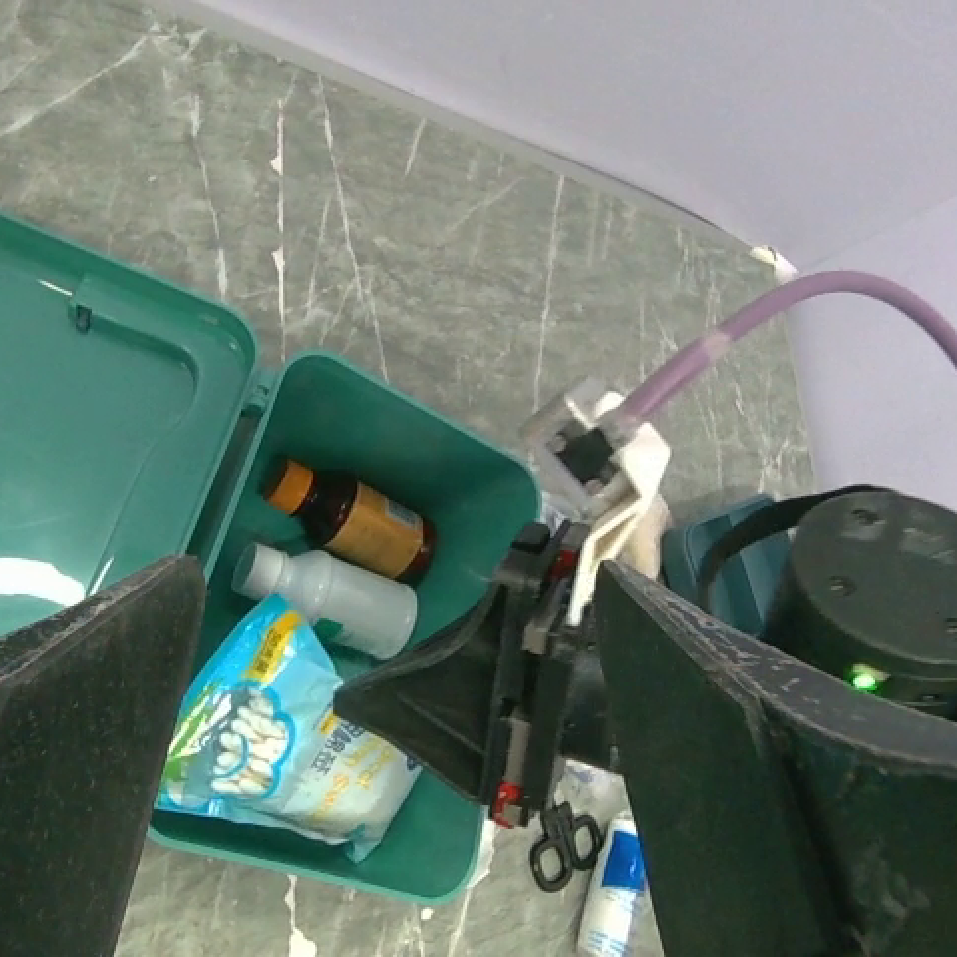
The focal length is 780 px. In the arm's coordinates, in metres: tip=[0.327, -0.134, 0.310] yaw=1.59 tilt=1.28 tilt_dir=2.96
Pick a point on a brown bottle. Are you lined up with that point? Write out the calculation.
Brown bottle: at (345, 517)
Where the gripper would land if it went straight down: (93, 692)
Error right in the image ≈ 0.110 m
Error up in the image ≈ 0.098 m
Image right, in the arm's axes = (cos(yaw), sin(yaw)) = (cos(1.59), sin(1.59)) = (-0.019, 1.000)
Image up, in the arm's axes = (-sin(yaw), cos(yaw)) = (-1.000, -0.019)
Move = error right * image right + error up * image up = 0.110 * (-0.019, 1.000) + 0.098 * (-1.000, -0.019) = (-0.100, 0.108) m
Target = tip + move = (0.327, -0.134) + (-0.100, 0.108) = (0.227, -0.026) m
Distance to move = sqrt((-0.100)^2 + 0.108^2) = 0.147 m
Lined up (within 0.02 m)? 0.147 >= 0.02, so no
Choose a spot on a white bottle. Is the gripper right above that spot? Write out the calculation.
White bottle: at (373, 609)
Where the gripper would land if it went straight down: (93, 692)
Error right in the image ≈ 0.131 m
Error up in the image ≈ 0.049 m
Image right, in the arm's axes = (cos(yaw), sin(yaw)) = (cos(1.59), sin(1.59)) = (-0.019, 1.000)
Image up, in the arm's axes = (-sin(yaw), cos(yaw)) = (-1.000, -0.019)
Move = error right * image right + error up * image up = 0.131 * (-0.019, 1.000) + 0.049 * (-1.000, -0.019) = (-0.051, 0.130) m
Target = tip + move = (0.327, -0.134) + (-0.051, 0.130) = (0.276, -0.004) m
Distance to move = sqrt((-0.051)^2 + 0.130^2) = 0.140 m
Lined up (within 0.02 m)? 0.140 >= 0.02, so no
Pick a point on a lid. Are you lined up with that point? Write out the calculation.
Lid: at (14, 403)
Where the gripper would land if it went straight down: (93, 692)
Error right in the image ≈ -0.064 m
Error up in the image ≈ 0.107 m
Image right, in the arm's axes = (cos(yaw), sin(yaw)) = (cos(1.59), sin(1.59)) = (-0.019, 1.000)
Image up, in the arm's axes = (-sin(yaw), cos(yaw)) = (-1.000, -0.019)
Move = error right * image right + error up * image up = -0.064 * (-0.019, 1.000) + 0.107 * (-1.000, -0.019) = (-0.106, -0.066) m
Target = tip + move = (0.327, -0.134) + (-0.106, -0.066) = (0.221, -0.200) m
Distance to move = sqrt((-0.106)^2 + (-0.066)^2) = 0.125 m
Lined up (within 0.02 m)? 0.125 >= 0.02, so no
